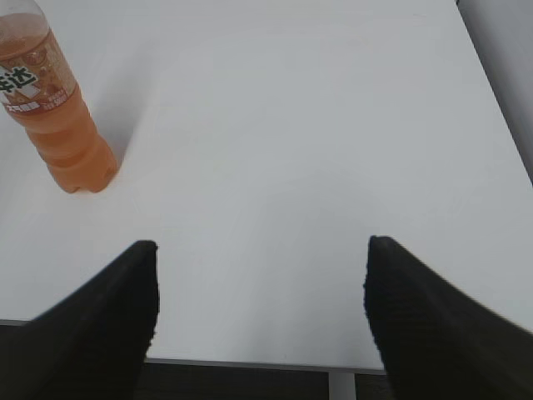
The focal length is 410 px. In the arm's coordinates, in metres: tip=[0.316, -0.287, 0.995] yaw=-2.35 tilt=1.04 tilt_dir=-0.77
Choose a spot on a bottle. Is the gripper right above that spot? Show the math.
Bottle: pixel (39, 89)
Where the gripper would land: (265, 397)
Gap right in the image ≈ -0.177 m
Gap up in the image ≈ 0.208 m
Image right, in the arm's axes = (cos(yaw), sin(yaw)) = (cos(-2.35), sin(-2.35)) = (-0.703, -0.711)
Image up, in the arm's axes = (-sin(yaw), cos(yaw)) = (0.711, -0.703)
Move = gap right * image right + gap up * image up = -0.177 * (-0.703, -0.711) + 0.208 * (0.711, -0.703) = (0.272, -0.020) m
New position = tip + move = (0.316, -0.287) + (0.272, -0.020) = (0.588, -0.307) m
Distance to move = sqrt(0.272^2 + (-0.020)^2) = 0.273 m
Lined up (within 0.02 m)? 0.273 >= 0.02, so no
